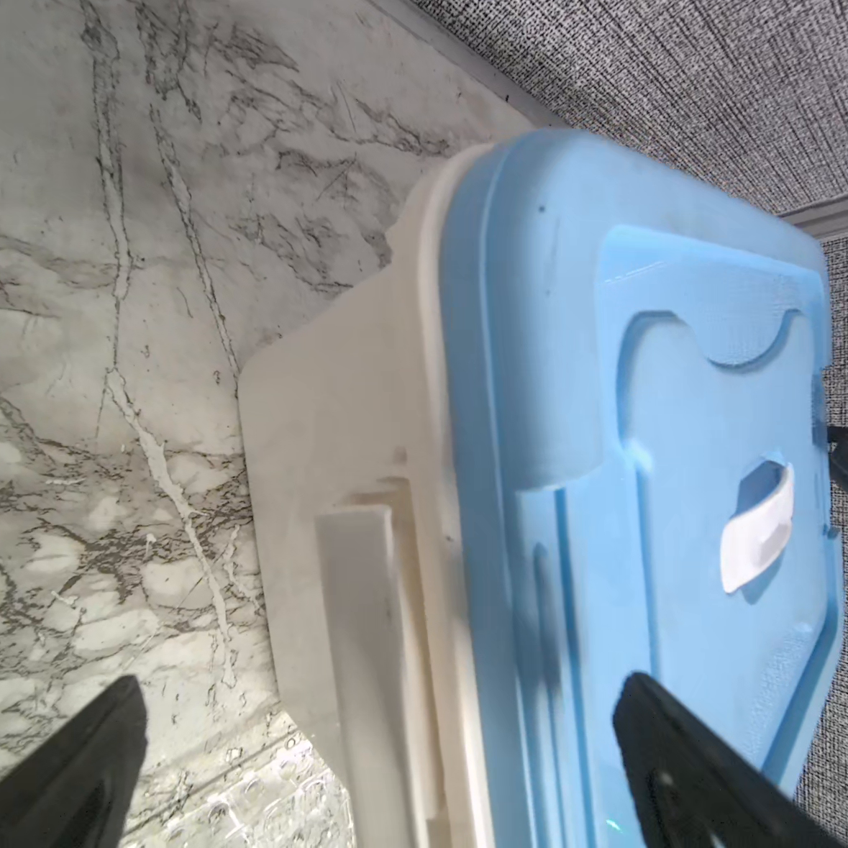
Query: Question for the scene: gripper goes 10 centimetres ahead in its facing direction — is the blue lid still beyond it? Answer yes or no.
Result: No.
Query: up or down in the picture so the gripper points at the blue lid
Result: Up.
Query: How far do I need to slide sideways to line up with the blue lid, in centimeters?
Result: 6.6 centimetres right.
